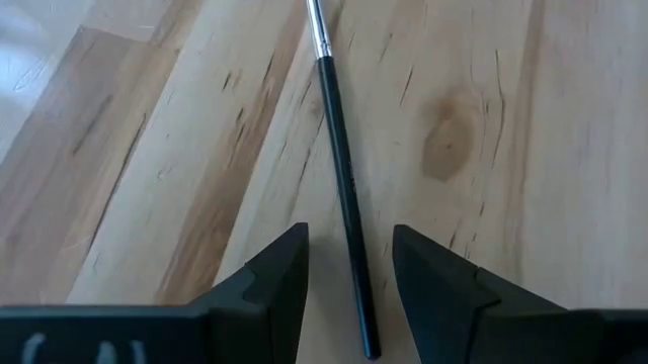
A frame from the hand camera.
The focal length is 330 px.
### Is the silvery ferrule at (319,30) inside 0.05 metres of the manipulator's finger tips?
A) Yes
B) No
B

